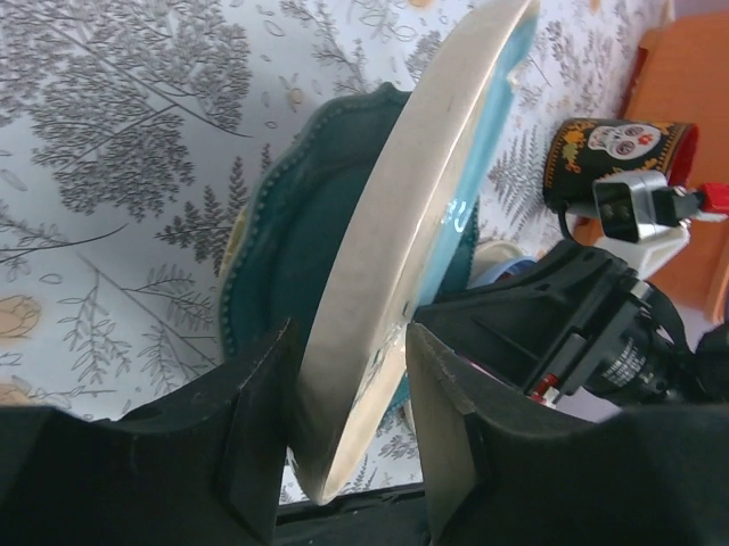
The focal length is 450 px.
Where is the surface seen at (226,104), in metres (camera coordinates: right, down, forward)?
(-0.059, -0.079, 0.203)

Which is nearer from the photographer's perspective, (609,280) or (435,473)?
(435,473)

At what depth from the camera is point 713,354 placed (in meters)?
0.27

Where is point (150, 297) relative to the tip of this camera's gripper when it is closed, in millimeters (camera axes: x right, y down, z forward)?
(-92, -9, 54)

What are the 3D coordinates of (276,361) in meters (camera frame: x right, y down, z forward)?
(-0.020, 0.021, 0.110)

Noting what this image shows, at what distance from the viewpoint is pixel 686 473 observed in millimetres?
31

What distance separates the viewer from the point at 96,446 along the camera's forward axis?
4.0cm

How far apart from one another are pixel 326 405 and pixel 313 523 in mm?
292

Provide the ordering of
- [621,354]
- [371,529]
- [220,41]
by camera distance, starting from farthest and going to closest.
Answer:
1. [371,529]
2. [621,354]
3. [220,41]

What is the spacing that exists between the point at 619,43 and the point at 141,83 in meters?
0.56

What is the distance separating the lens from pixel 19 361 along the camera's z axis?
0.17 m

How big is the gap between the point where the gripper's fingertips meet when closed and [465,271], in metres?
0.16

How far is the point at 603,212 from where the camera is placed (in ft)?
0.98

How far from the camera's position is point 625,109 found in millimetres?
594

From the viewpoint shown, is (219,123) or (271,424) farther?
(219,123)

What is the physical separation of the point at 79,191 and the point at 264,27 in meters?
0.11

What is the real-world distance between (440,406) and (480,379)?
12mm

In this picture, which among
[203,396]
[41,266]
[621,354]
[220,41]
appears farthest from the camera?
[621,354]

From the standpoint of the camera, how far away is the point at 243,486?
78mm

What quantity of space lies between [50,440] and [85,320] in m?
0.18

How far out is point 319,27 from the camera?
226 millimetres

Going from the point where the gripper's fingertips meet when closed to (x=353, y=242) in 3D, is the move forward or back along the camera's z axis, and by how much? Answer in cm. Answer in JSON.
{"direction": "back", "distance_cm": 4.7}

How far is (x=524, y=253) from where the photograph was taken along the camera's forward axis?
455mm

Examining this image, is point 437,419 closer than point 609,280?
Yes

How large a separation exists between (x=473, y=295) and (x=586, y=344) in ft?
0.23

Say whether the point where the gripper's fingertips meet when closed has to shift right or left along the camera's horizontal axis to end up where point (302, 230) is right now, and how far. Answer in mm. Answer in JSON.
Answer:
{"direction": "left", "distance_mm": 20}

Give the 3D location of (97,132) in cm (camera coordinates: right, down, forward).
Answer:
(-9.9, -5.6, 17.0)
